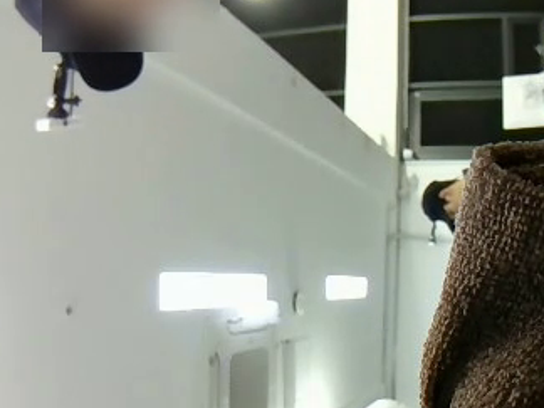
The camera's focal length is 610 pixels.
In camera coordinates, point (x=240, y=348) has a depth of 314 cm.
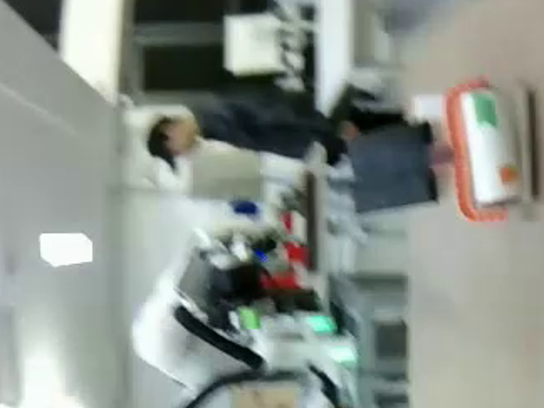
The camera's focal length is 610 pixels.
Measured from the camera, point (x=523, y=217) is 56 cm away.
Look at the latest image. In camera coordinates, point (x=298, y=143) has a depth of 255 cm.
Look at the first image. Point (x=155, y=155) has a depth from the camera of 263 cm.
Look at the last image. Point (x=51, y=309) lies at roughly 368 cm from the camera.
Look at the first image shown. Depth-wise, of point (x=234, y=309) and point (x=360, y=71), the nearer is point (x=234, y=309).
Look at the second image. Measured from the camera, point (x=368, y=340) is 222 cm away.
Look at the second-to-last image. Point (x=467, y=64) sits 572 cm from the camera.
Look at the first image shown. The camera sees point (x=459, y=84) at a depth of 572 cm.
